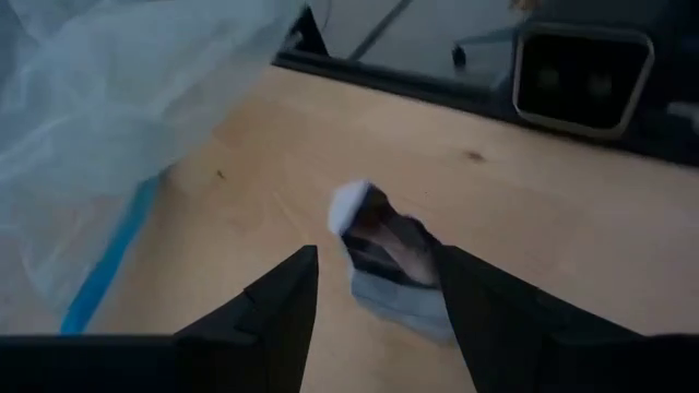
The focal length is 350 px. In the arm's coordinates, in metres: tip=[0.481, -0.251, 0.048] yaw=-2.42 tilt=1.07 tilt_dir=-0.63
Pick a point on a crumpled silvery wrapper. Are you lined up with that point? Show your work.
Crumpled silvery wrapper: at (384, 257)
Spot straight below the gripper: (412, 302)
Gap right in the picture ≈ -0.009 m
Gap up in the picture ≈ 0.020 m
Picture right, in the arm's axes = (cos(yaw), sin(yaw)) = (cos(-2.42), sin(-2.42)) = (-0.751, -0.661)
Picture up, in the arm's axes = (-sin(yaw), cos(yaw)) = (0.661, -0.751)
Move = gap right · picture right + gap up · picture up = -0.009 · (-0.751, -0.661) + 0.020 · (0.661, -0.751) = (0.020, -0.009) m
Goal = tip + move = (0.481, -0.251) + (0.020, -0.009) = (0.501, -0.260) m
Distance to move = √(0.020² + (-0.009)²) = 0.022 m
Lined up (within 0.02 m)? 0.022 ≥ 0.02, so no
